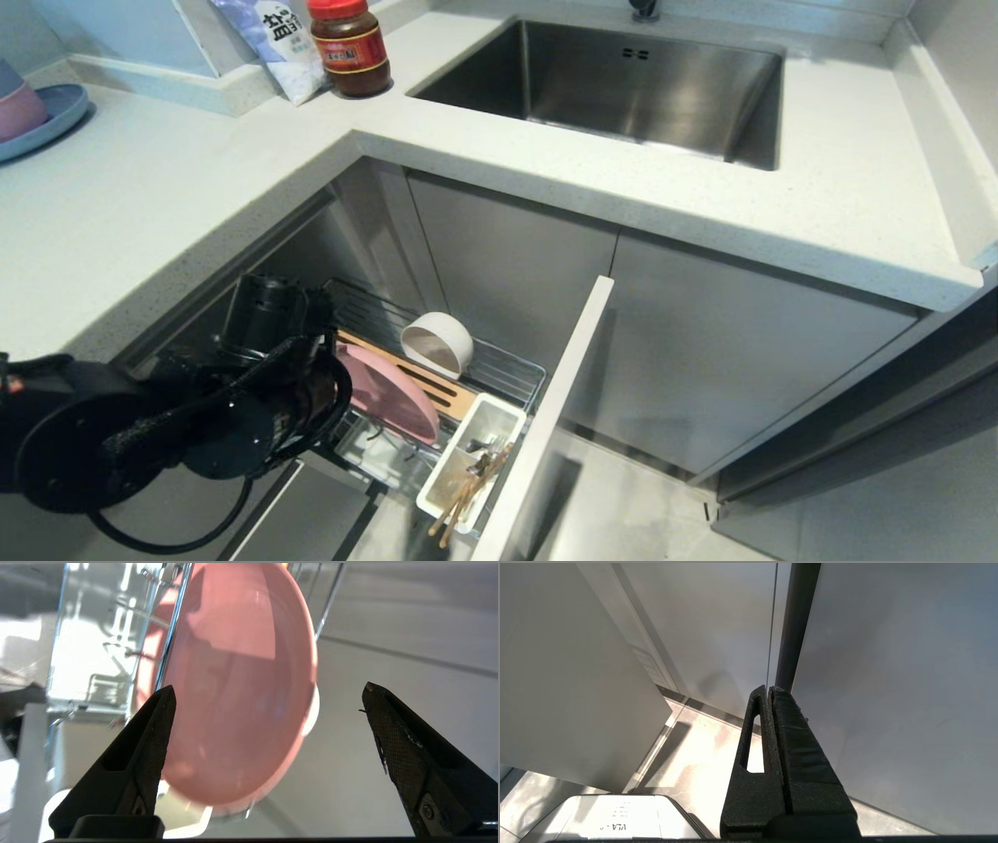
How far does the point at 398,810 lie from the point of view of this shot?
31.1 centimetres

